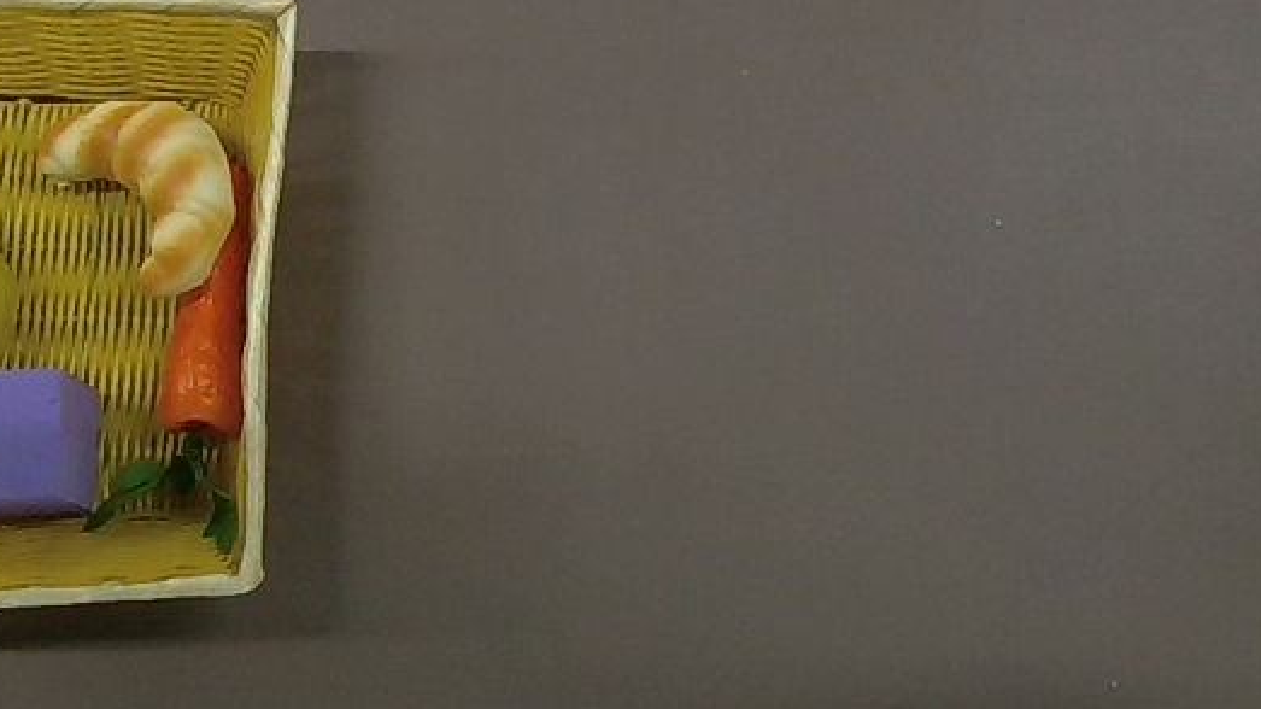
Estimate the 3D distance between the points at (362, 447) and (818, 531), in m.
0.242
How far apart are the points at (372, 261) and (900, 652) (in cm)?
34.4
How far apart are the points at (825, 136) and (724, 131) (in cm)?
5.5
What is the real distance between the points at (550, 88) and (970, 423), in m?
0.286
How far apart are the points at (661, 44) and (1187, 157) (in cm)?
29.2
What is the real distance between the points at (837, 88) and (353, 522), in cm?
34.6
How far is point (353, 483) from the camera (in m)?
0.861
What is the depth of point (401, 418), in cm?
86.7
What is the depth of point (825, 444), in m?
0.867
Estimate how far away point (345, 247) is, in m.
0.884
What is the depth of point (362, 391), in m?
0.865
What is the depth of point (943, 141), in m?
0.892
